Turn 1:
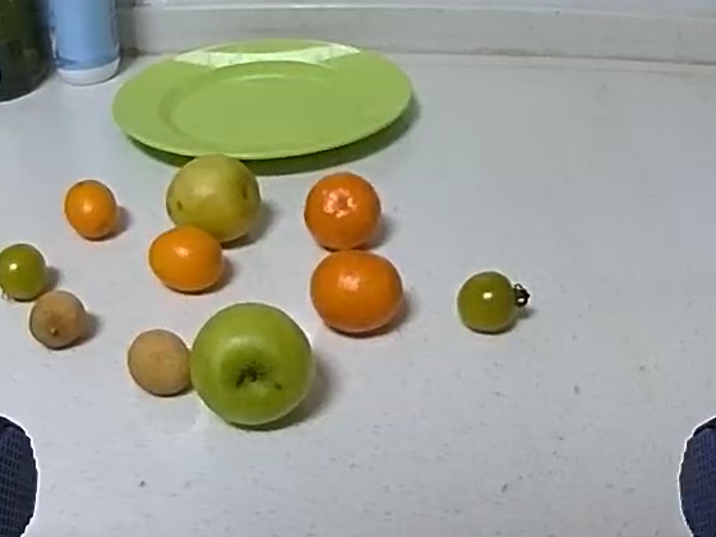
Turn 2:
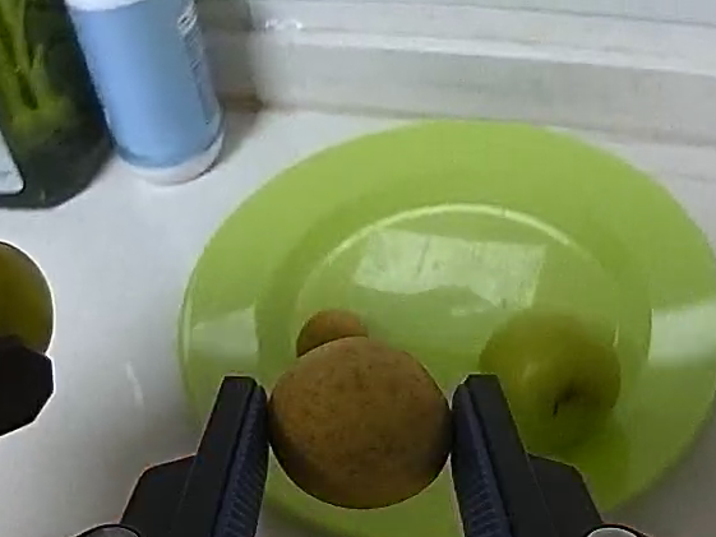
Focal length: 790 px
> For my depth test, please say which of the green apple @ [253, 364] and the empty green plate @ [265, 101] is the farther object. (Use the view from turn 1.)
The empty green plate
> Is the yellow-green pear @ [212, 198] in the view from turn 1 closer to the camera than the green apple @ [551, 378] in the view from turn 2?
No
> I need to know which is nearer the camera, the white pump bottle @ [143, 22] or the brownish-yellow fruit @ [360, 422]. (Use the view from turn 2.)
The brownish-yellow fruit
